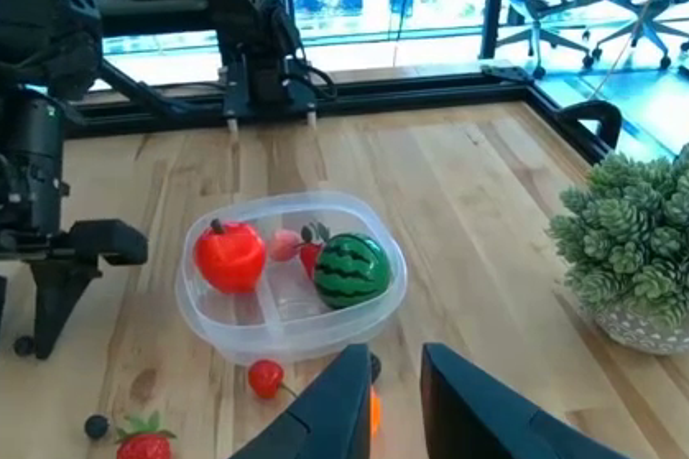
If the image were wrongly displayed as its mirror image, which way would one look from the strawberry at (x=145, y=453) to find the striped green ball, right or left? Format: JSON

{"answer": "left"}

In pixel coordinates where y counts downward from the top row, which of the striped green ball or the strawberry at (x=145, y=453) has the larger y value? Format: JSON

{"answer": "the strawberry"}

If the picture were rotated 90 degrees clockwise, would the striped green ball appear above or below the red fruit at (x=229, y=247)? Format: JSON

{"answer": "below"}

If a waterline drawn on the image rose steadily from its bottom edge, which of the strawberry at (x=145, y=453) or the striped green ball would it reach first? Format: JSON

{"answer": "the strawberry"}

